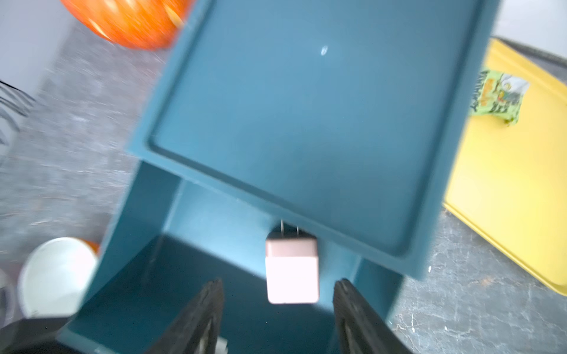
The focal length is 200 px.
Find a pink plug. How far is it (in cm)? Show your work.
Location: (291, 276)
Endpoints: (265, 262), (318, 261)
Span in the image = √((318 − 265)² + (262 − 261)²) = 53 px
Physical span ≈ 4.0 cm
Distance from the camera = focal length × physical span / span in the image = 200 × 4.0 / 53 = 15.1 cm
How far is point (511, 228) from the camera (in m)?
0.310
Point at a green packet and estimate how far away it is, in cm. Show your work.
Location: (497, 98)
Endpoints: (493, 115), (506, 73)
Span in the image = √((506 − 493)² + (115 − 73)²) = 44 px
Physical span ≈ 7.5 cm
Distance from the camera = focal length × physical span / span in the image = 200 × 7.5 / 44 = 34.1 cm
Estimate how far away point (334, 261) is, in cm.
17.3
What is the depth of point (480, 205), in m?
0.316
